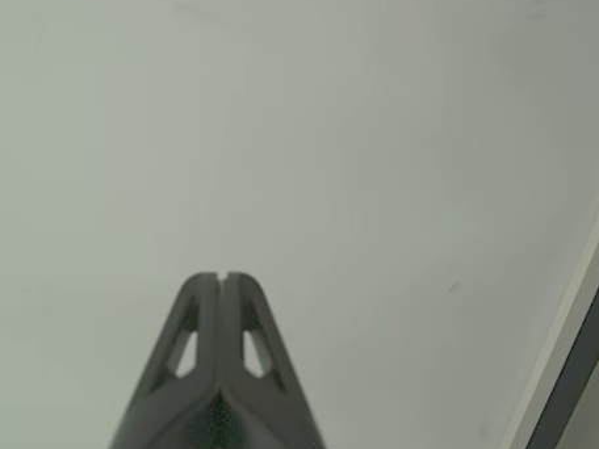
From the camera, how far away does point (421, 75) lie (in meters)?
0.572

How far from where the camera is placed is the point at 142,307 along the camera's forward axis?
0.629 m

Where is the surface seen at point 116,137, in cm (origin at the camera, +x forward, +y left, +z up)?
(54.9, 16.2, 7.6)

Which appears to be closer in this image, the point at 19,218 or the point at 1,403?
the point at 19,218

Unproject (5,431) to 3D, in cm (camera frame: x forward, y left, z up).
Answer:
(67.1, 32.6, -22.8)

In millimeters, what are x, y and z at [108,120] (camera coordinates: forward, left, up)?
(541, 166, 90)

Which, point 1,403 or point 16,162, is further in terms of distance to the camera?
point 1,403

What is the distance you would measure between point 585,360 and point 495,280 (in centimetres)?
15.9

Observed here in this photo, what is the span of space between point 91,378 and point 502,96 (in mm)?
487

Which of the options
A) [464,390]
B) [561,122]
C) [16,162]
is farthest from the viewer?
[464,390]

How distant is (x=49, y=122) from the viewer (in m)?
0.533

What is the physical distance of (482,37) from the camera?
0.567 metres

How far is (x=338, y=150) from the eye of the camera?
0.589 m

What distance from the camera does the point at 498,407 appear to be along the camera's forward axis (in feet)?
2.513

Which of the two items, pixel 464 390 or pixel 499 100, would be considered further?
pixel 464 390

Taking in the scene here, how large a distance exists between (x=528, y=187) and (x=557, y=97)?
0.086 meters

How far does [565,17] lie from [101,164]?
41.4 centimetres

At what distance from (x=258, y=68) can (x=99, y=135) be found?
147mm

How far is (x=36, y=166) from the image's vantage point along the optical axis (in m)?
0.547

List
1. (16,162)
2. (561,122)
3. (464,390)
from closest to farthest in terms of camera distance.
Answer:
(16,162), (561,122), (464,390)

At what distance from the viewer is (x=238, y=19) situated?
0.524 metres

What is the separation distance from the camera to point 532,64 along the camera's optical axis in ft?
1.925

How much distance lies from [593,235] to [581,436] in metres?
0.250
